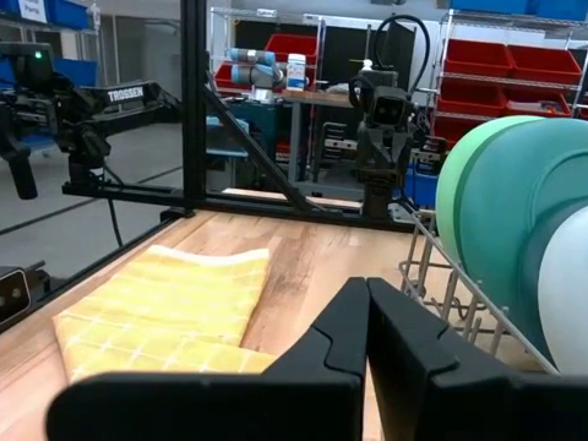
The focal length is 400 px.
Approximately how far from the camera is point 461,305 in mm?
472

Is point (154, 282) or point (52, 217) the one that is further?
point (52, 217)

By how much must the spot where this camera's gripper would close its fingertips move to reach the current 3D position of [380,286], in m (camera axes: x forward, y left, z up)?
(-0.013, -0.001, 0.003)

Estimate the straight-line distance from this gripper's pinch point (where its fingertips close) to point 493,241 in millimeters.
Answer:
300

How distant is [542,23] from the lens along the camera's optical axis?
318.1cm

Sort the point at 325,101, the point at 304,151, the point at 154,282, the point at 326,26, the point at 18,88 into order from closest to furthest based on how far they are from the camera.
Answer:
1. the point at 154,282
2. the point at 18,88
3. the point at 325,101
4. the point at 304,151
5. the point at 326,26

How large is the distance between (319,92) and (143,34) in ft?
10.027

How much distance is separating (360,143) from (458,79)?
10.707 feet

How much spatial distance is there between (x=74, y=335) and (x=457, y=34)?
3917 millimetres

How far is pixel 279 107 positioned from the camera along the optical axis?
2.702 meters

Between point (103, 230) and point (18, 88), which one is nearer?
point (18, 88)

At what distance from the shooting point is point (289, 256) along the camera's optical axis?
615 mm

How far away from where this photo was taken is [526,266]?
33.4 centimetres

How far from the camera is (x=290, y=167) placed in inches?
112.48

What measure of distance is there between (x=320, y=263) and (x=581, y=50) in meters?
4.097

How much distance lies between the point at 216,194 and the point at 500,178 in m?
0.608

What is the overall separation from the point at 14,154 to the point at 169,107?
0.268 meters

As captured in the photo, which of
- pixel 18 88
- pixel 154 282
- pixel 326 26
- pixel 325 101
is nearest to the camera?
pixel 154 282

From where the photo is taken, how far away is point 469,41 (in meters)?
3.295

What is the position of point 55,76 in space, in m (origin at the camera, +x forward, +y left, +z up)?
(0.720, 0.410, 0.249)

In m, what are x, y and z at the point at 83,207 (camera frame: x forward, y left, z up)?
(3.243, 1.635, 0.100)

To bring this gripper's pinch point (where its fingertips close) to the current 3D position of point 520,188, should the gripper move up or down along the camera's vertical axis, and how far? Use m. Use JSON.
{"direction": "up", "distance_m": 0.050}

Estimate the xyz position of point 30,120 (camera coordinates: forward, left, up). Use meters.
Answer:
(0.686, 0.430, 0.163)

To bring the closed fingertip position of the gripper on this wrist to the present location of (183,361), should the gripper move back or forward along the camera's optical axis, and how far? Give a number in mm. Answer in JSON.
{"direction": "forward", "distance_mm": 249}

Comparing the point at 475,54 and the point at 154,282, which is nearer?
the point at 154,282

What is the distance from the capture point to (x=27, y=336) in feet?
1.307

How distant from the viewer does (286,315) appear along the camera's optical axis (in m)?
0.456
